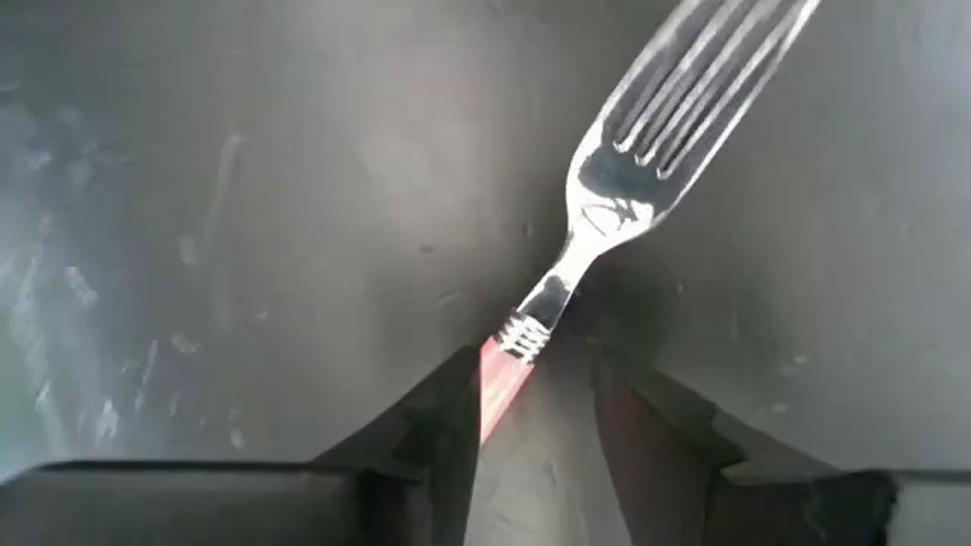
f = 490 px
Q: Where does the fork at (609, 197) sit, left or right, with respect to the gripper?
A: Right
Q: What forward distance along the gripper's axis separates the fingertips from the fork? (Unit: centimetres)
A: 2.3 centimetres
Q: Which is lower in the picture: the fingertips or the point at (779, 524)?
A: The point at (779, 524)
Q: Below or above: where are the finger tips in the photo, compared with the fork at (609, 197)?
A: Below
